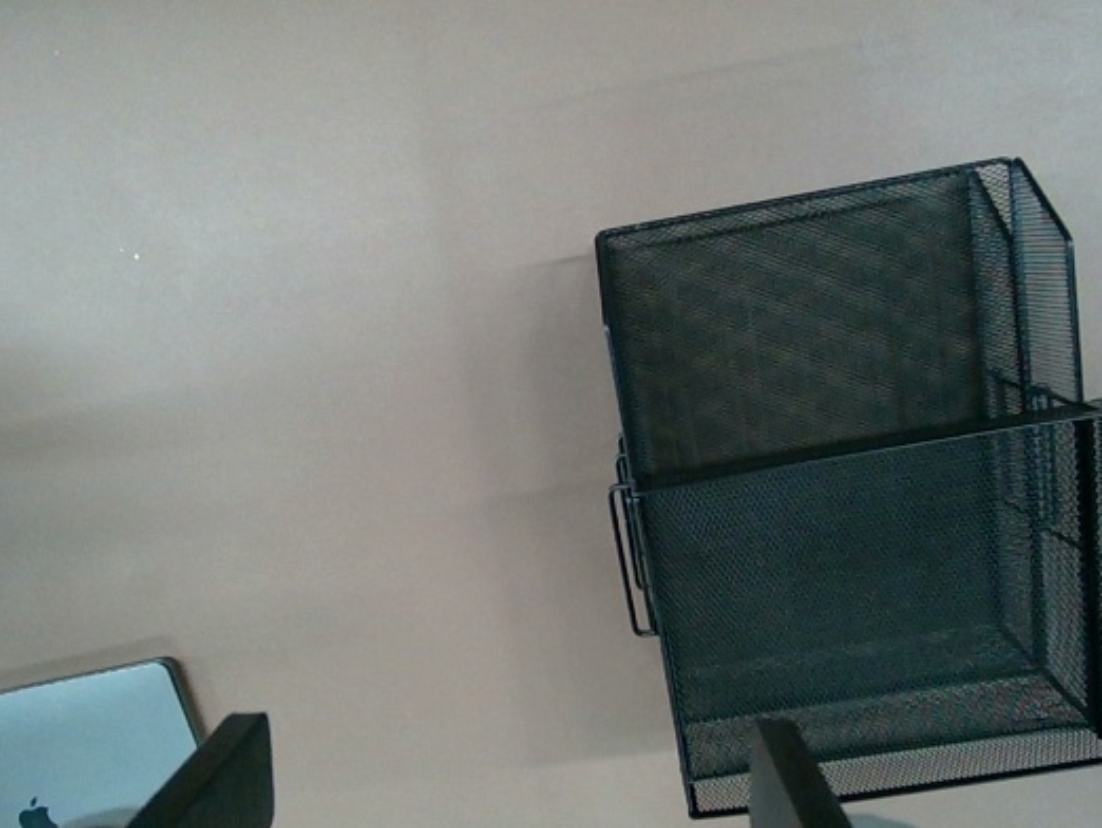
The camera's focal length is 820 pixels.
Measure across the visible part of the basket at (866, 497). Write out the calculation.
Physical size ≈ 36.9 cm
Opposite edges: (822, 192), (914, 789)
Size in the image = √((914 − 822)² + (789 − 192)²) = 604 px
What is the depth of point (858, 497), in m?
0.57
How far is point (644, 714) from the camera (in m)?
0.62
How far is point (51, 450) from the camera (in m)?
0.59
